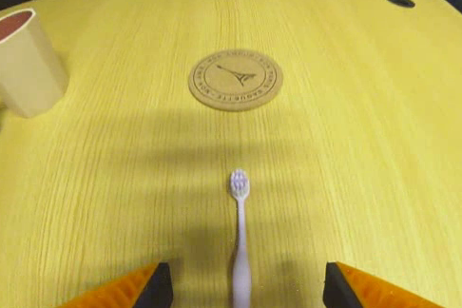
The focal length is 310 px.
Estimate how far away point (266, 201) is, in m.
0.220
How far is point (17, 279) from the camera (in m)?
0.172
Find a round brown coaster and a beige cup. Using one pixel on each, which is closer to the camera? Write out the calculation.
Round brown coaster: at (237, 75), depth ≈ 30.3 cm
Beige cup: at (17, 63), depth ≈ 22.5 cm
Comparison: 22.5 < 30.3
Closer: beige cup
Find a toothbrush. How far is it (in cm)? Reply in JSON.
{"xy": [240, 275], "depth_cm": 17.9}
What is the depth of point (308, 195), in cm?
22.1
